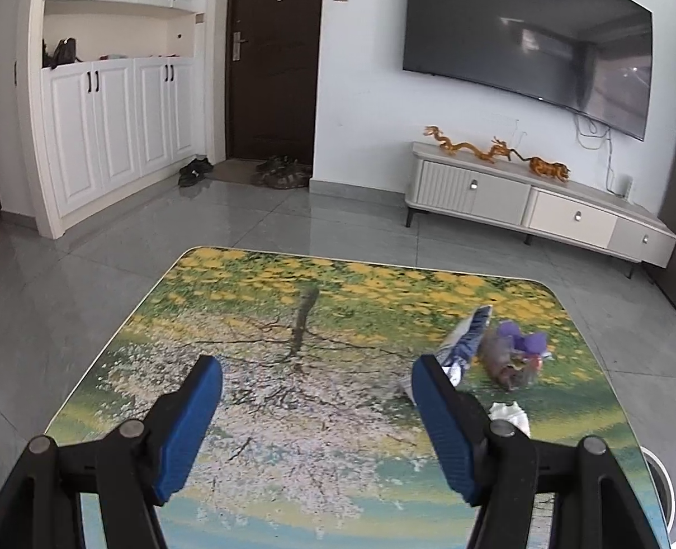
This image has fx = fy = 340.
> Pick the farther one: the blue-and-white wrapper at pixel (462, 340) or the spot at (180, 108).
Farther: the spot at (180, 108)
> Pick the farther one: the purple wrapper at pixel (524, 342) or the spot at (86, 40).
Farther: the spot at (86, 40)
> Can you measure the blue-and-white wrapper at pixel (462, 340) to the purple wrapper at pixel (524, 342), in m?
Close to 0.101 m.
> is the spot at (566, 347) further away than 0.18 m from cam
yes
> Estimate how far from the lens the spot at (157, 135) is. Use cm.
Roughly 204.5 cm.
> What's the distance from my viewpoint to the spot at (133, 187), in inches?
Roughly 76.6 in from the viewpoint.
